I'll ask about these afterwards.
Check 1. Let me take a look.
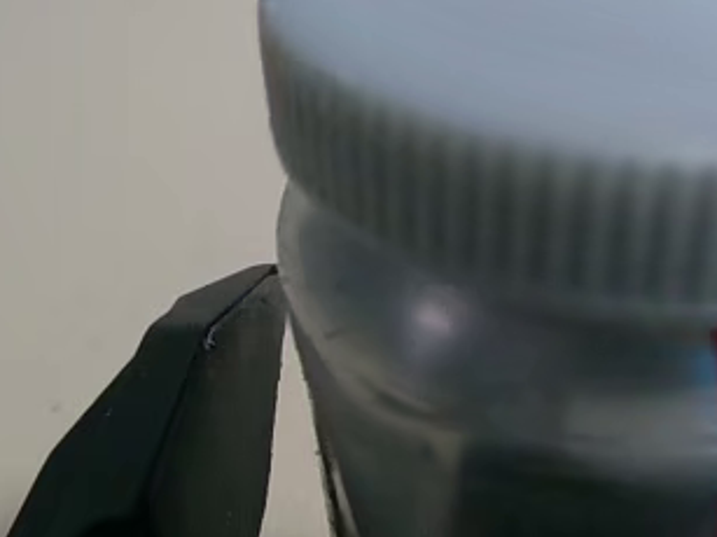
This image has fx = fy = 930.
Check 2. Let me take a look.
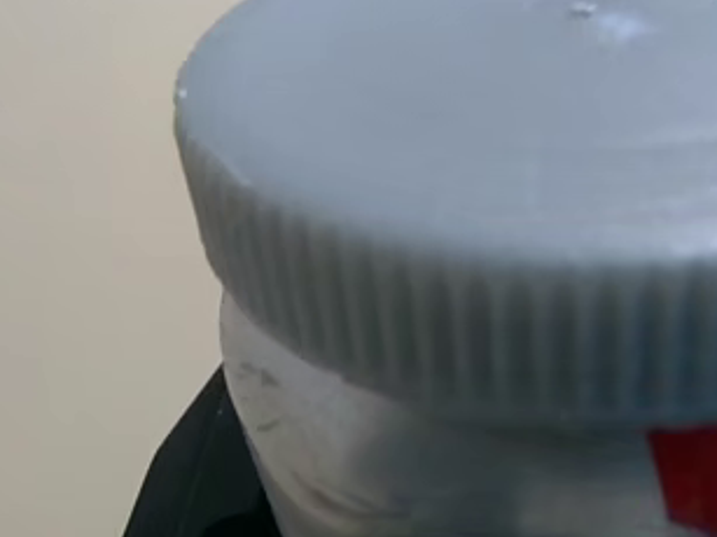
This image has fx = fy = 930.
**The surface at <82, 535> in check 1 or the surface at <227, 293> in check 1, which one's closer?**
the surface at <82, 535> in check 1

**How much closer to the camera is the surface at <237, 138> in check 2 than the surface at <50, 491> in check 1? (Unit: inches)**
0.8 inches

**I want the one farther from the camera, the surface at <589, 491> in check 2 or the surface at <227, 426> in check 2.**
the surface at <227, 426> in check 2

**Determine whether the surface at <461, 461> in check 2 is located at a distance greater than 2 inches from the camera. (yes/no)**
yes

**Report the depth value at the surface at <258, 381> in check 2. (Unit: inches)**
2.9 inches

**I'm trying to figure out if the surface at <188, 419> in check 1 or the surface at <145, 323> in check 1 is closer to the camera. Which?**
the surface at <188, 419> in check 1

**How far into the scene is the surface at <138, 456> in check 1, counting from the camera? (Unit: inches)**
3.4 inches

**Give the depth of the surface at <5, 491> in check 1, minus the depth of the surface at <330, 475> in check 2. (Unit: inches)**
4.3 inches

